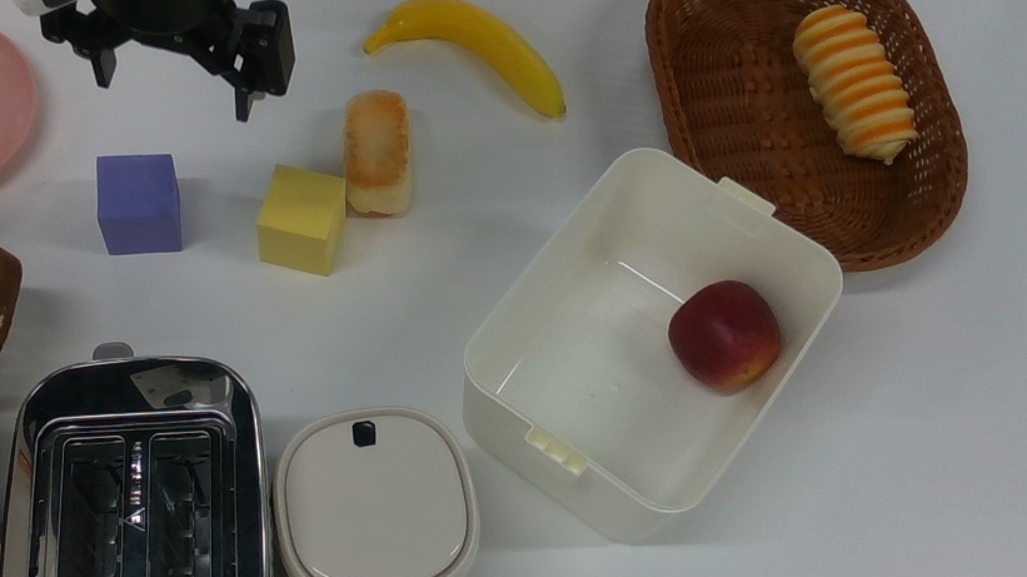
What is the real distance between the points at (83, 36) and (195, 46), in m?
0.081
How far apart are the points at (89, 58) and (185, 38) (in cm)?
9.7
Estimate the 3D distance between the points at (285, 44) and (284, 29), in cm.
1.3
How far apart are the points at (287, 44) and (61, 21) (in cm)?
13.4
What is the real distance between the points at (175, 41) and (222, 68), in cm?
3.3
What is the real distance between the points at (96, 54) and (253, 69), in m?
0.099
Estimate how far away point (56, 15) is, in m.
0.657
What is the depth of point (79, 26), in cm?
68.2
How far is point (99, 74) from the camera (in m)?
0.713
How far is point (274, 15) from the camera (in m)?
0.638
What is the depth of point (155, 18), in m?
0.597
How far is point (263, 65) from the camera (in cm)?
65.9
